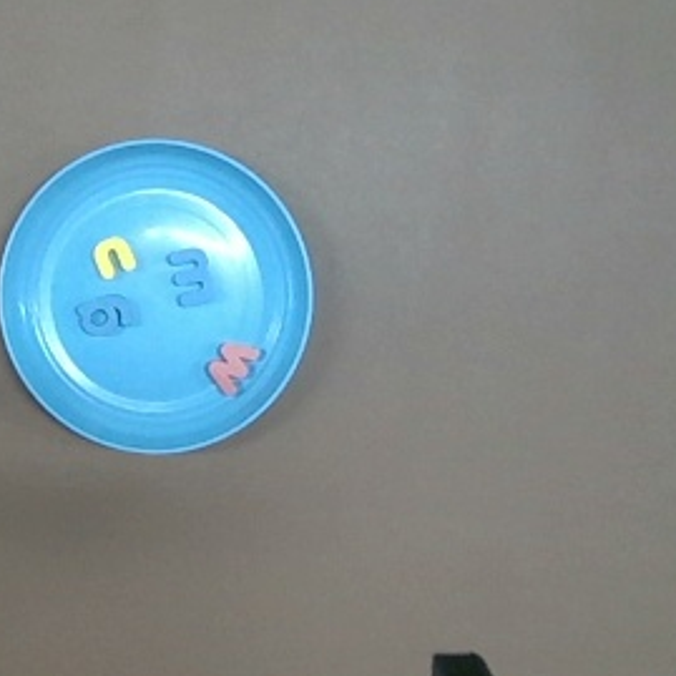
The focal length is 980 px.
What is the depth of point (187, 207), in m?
0.627
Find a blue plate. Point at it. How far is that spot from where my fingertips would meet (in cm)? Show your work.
Where the fingertips would meet: at (147, 669), depth ≈ 16.4 cm
Blue plate: at (159, 395), depth ≈ 63.3 cm
Ahead = object depth − fingertip depth = 63.3 − 16.4 = 46.9 cm
Right of the fingertips ≈ -2.3 cm
Down from the fingertips ≈ -0.8 cm
Total distance = √(ahead² + right² + down²) = √(46.9² + (-2.3)² + (-0.8)²) = 47.0 cm
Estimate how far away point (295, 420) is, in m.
0.643
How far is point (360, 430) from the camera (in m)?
0.645
